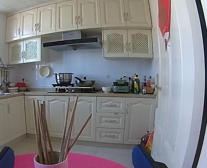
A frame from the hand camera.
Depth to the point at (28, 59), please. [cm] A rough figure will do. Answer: 268 cm
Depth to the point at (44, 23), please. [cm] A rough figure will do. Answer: 248 cm
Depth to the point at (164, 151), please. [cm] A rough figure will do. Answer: 77 cm
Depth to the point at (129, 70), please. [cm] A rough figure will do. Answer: 257 cm
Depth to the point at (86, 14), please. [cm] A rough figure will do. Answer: 234 cm
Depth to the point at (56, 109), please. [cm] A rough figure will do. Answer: 234 cm
